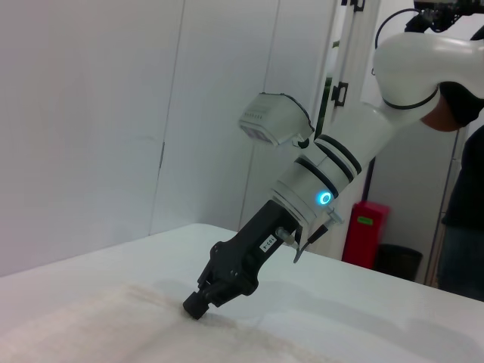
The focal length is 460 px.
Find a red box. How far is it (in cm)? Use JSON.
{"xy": [365, 231], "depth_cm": 294.4}
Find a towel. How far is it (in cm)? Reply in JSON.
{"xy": [114, 322], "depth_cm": 45.4}
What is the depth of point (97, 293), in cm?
51.8
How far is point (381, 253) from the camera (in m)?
2.996
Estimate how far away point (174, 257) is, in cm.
69.1
